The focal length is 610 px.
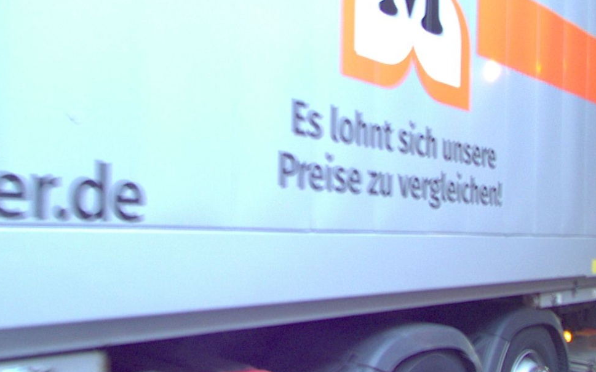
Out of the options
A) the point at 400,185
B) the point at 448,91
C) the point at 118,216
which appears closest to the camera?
the point at 118,216

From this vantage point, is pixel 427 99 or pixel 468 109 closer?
pixel 427 99

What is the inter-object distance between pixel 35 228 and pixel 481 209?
249 centimetres

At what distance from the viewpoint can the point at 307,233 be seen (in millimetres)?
2333

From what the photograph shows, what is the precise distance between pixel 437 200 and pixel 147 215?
1702 mm

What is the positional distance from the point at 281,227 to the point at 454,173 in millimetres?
1299

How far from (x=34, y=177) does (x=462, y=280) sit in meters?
2.31

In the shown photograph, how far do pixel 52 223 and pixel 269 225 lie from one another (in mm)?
813

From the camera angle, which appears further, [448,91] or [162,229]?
[448,91]

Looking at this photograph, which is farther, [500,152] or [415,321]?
[415,321]

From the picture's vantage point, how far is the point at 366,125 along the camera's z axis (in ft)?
8.10

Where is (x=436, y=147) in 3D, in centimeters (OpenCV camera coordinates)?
(61, -16, 285)

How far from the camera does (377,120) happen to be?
108 inches

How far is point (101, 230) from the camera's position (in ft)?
5.42

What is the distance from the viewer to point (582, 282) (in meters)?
4.48

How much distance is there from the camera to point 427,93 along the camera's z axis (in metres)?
3.02

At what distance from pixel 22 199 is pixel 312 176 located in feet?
3.69

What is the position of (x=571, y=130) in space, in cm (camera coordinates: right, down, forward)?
(176, -34, 423)

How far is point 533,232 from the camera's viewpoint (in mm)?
3779

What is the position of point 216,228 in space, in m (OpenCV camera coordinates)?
(-0.26, 0.13, 1.89)

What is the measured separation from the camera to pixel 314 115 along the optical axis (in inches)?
95.1

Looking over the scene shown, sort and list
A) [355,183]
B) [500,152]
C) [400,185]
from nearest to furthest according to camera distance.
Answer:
[355,183] → [400,185] → [500,152]

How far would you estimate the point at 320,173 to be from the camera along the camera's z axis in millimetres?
2366
